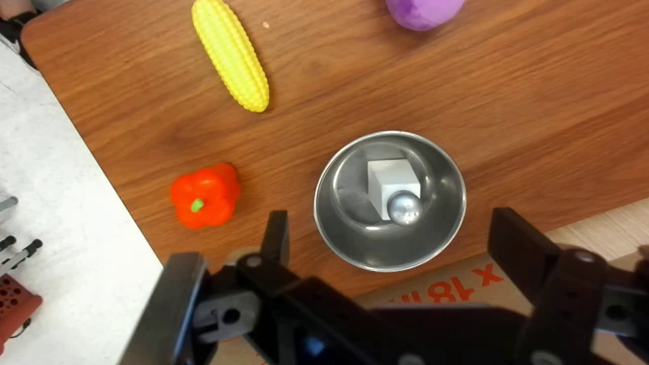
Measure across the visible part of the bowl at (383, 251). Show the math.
Actual span ≈ 12.6 cm
Edge pixels: (314, 201), (466, 201)
Span in the image = 466 - 314 = 152 px
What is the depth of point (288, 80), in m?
0.319
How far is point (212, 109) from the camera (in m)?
0.327
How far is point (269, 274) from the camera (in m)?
0.110
